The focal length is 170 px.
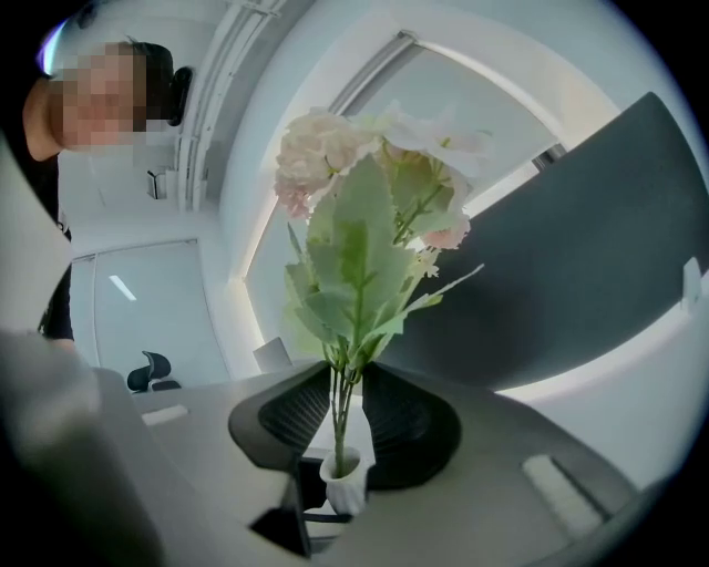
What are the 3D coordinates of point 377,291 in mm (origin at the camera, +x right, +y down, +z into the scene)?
(12, 5, 81)

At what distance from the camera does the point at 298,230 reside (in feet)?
2.460

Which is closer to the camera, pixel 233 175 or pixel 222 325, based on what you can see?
pixel 233 175

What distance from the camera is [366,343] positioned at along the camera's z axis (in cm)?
9.1

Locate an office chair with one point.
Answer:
(153,372)

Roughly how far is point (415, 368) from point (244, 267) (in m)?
1.591

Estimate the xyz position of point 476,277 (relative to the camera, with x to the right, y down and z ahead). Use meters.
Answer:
(0.147, -0.004, 0.171)

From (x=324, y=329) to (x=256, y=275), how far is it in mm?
1383

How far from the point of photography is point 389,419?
7.1 centimetres

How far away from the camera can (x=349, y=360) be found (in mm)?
94

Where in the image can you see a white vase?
(345, 485)

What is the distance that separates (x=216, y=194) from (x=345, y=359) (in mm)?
2595

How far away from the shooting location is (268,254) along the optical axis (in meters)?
1.019

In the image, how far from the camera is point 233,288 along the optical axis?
4.784 ft

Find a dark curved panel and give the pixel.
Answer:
(588, 255)

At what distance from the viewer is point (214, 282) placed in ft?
4.468

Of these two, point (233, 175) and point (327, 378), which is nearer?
point (327, 378)

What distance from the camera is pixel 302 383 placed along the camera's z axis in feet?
0.234

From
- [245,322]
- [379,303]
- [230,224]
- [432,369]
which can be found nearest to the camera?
[379,303]

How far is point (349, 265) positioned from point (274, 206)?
1060 millimetres
